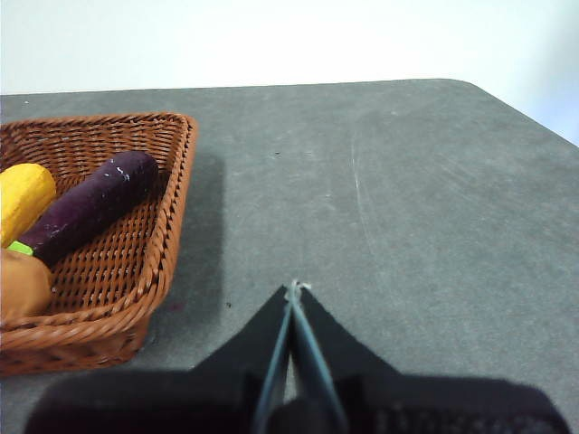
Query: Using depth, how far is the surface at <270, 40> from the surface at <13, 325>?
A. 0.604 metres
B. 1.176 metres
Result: A
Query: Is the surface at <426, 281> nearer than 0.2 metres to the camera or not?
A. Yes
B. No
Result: B
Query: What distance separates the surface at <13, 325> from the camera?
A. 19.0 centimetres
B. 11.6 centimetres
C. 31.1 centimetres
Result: A
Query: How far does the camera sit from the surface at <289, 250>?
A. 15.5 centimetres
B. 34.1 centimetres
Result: B
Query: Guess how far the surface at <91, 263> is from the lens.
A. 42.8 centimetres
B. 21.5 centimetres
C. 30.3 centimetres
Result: C
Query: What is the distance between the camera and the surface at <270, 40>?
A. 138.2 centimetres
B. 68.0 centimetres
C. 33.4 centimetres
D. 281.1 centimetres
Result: B
